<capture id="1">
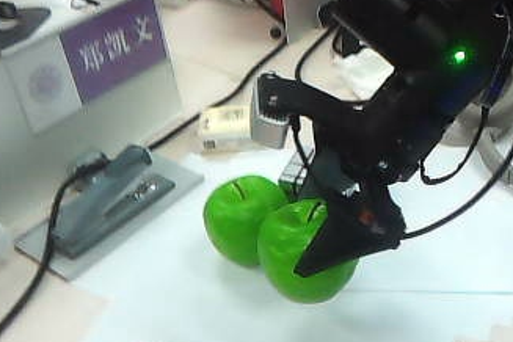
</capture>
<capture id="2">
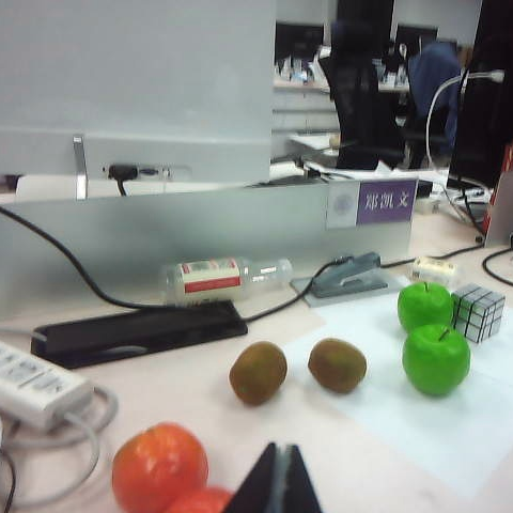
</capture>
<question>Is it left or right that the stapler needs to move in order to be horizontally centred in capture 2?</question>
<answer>left</answer>
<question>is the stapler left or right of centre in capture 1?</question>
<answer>left</answer>
